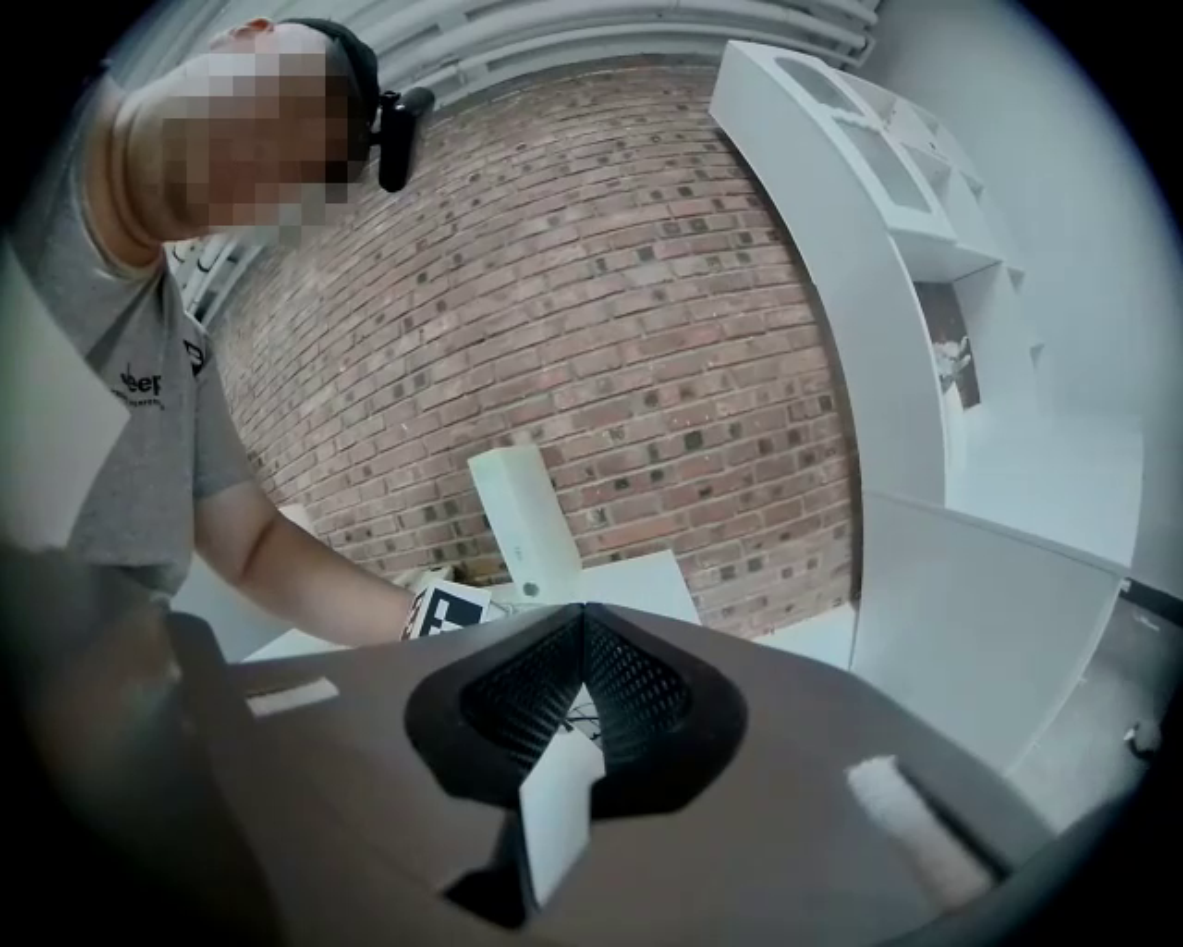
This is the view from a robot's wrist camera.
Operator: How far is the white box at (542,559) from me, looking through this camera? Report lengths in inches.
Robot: ~18.0 in
